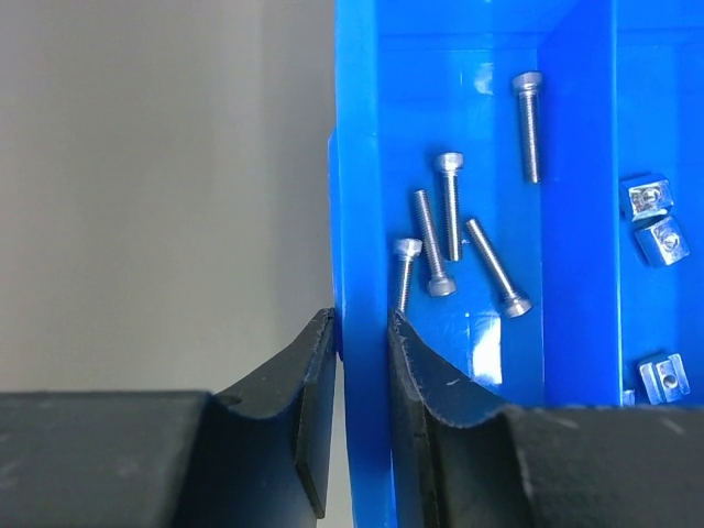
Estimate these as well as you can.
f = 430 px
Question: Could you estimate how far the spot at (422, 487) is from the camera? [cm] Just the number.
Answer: 6.2

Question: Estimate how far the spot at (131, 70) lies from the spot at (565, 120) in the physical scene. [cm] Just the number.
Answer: 19.7

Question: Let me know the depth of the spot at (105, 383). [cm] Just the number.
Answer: 20.3

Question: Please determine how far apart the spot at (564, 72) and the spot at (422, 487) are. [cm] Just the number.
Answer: 17.6

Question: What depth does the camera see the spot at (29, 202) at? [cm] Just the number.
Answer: 20.1

